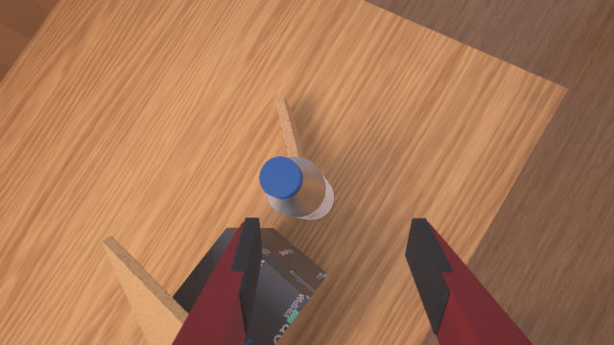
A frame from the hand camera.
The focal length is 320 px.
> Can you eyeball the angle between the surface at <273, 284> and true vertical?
90°
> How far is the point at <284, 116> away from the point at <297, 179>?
6.2 inches
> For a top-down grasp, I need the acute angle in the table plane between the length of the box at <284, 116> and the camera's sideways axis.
76°
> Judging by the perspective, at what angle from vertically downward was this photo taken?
14°
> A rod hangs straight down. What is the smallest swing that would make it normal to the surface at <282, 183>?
0°
